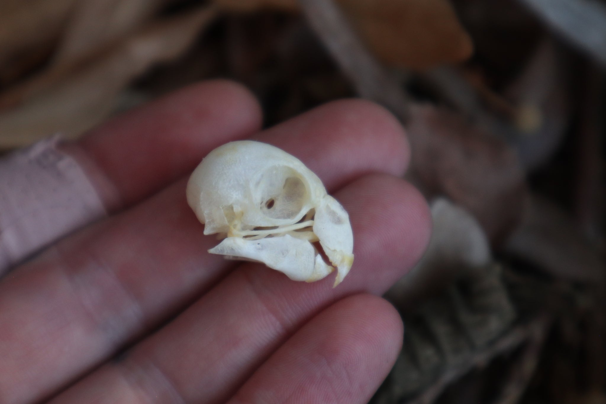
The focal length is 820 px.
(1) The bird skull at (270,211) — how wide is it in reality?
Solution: 2.0 cm
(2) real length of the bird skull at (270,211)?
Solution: 3.2 cm
